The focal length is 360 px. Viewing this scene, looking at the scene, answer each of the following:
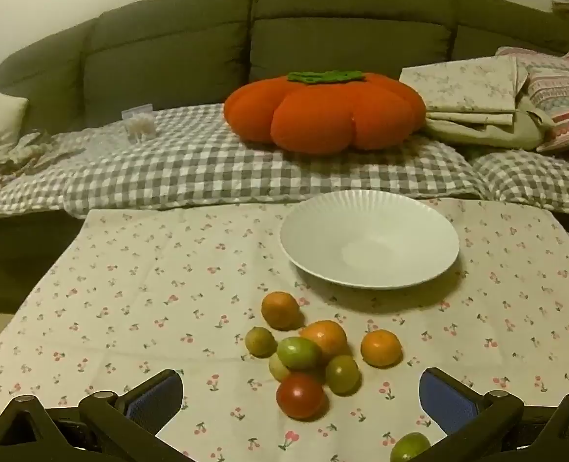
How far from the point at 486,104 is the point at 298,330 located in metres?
0.60

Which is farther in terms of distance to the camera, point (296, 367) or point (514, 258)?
point (514, 258)

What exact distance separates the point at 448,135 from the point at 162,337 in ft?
2.12

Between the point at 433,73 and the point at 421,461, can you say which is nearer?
the point at 421,461

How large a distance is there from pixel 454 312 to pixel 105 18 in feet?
4.60

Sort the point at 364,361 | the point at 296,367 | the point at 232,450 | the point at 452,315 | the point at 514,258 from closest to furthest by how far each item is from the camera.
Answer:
the point at 232,450 → the point at 296,367 → the point at 364,361 → the point at 452,315 → the point at 514,258

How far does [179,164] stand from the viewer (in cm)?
60.0

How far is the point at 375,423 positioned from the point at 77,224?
2.020 ft

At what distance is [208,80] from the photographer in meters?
1.00

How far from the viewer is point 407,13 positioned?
87.6 cm

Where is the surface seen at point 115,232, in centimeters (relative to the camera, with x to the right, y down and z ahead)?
(-27.5, -0.4, 54.8)

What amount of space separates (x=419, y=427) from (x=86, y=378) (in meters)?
0.32

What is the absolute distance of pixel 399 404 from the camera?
0.26 m

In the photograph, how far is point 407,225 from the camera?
1.506 ft

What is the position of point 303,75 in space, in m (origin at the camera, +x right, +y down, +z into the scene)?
(0.032, -0.292, 0.636)

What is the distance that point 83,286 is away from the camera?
0.43 metres

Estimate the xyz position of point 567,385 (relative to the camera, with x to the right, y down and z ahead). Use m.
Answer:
(0.268, 0.135, 0.243)

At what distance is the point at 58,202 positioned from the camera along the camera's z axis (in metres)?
0.61

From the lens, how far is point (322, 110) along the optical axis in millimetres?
536

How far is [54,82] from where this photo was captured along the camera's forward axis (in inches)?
40.62

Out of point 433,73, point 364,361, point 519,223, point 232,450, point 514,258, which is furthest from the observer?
point 433,73

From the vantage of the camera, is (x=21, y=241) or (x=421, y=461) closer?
(x=421, y=461)

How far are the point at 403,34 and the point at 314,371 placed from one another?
37.82 inches
